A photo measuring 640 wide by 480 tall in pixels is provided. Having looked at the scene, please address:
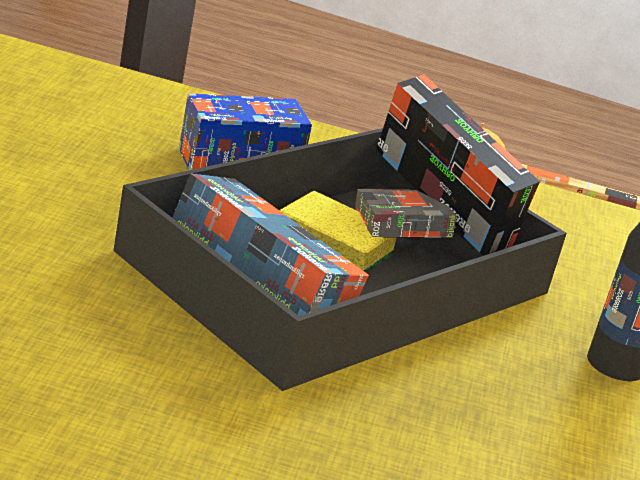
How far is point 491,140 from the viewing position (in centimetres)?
148.2

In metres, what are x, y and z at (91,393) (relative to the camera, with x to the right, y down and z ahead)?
(-0.194, 0.130, 1.217)

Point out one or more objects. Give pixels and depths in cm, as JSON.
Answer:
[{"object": "box", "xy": [404, 214], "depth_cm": 148.0}]

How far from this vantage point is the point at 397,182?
164.6 cm

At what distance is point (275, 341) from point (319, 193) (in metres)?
0.314

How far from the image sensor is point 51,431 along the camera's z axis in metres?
1.163

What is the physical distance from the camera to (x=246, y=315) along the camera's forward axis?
129.0cm

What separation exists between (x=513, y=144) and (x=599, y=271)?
2.160 meters

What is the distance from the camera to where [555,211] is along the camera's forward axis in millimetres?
1703

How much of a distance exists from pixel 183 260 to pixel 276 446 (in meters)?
0.227

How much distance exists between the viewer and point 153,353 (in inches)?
50.65

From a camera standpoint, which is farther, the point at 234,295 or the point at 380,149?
the point at 380,149

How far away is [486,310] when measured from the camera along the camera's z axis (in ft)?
4.770

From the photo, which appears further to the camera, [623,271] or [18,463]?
[623,271]

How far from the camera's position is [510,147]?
12.153ft

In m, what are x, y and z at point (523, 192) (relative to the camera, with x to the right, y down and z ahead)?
(0.205, -0.048, 1.442)

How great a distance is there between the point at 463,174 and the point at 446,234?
0.220 feet

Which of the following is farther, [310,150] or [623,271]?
[310,150]
